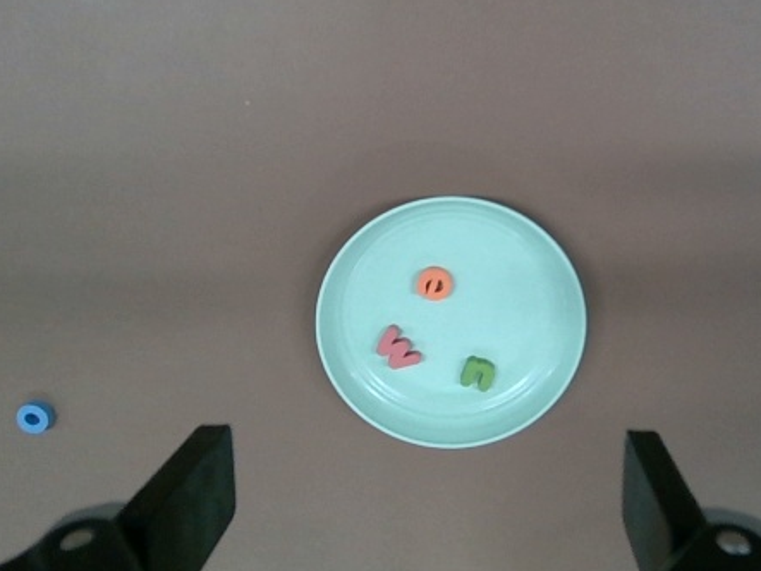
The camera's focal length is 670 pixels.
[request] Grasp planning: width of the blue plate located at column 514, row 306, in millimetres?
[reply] 197 millimetres
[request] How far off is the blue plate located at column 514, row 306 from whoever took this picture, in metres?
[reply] 0.505 metres
